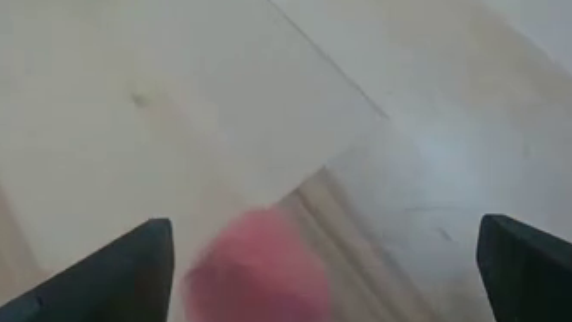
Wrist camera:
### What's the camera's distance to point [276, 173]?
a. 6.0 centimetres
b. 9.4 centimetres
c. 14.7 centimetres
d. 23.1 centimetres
c.

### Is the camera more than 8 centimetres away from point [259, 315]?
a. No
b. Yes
b.

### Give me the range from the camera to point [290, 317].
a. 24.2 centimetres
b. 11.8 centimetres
b.

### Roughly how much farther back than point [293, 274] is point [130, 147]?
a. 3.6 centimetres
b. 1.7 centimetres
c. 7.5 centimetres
a.

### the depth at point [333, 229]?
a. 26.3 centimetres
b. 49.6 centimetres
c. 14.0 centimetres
c.

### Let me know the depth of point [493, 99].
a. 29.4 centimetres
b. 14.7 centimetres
b.

